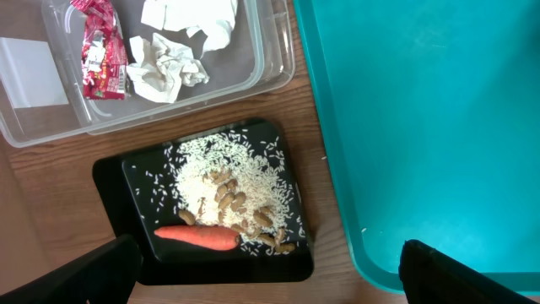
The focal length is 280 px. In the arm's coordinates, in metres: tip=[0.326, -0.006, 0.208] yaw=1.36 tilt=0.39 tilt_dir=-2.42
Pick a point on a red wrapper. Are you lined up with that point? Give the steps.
Red wrapper: pixel (104, 62)
Spot straight below the gripper: (332, 144)
Error right in the picture ≈ -0.273 m
Error up in the picture ≈ 0.086 m
Picture right, in the arm's axes = (cos(yaw), sin(yaw)) = (cos(1.36), sin(1.36)) = (0.209, 0.978)
Picture up, in the arm's axes = (-sin(yaw), cos(yaw)) = (-0.978, 0.209)
Move = error right × picture right + error up × picture up = -0.273 × (0.209, 0.978) + 0.086 × (-0.978, 0.209) = (-0.141, -0.249) m
New position = tip + move = (0.326, -0.006) + (-0.141, -0.249) = (0.185, -0.255) m
Distance to move = √((-0.141)² + (-0.249)²) = 0.286 m
Lined up (within 0.02 m)? 0.286 ≥ 0.02, so no
